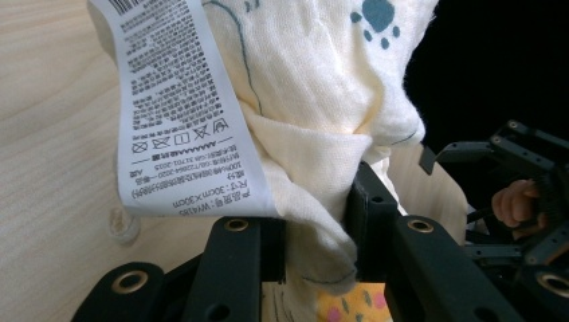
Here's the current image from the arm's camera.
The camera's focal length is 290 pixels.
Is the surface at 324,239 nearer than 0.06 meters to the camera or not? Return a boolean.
false
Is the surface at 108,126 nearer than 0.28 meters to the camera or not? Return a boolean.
true
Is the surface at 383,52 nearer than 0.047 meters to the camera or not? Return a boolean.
false
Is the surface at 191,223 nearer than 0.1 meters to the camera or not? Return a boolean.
false
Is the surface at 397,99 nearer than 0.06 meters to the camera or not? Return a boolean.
false
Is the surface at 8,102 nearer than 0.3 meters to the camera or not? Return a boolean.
true
